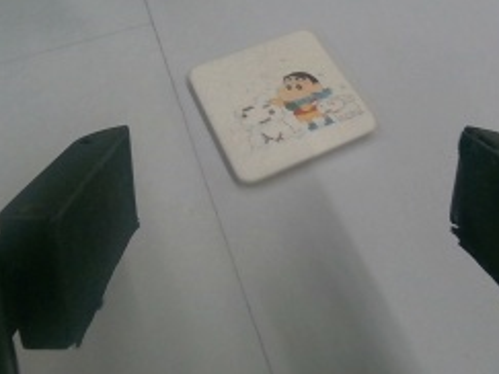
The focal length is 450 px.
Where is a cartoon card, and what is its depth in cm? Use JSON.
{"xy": [282, 107], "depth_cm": 17.0}
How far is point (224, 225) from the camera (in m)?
0.152
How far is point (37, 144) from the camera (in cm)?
17.0
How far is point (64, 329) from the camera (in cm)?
6.8
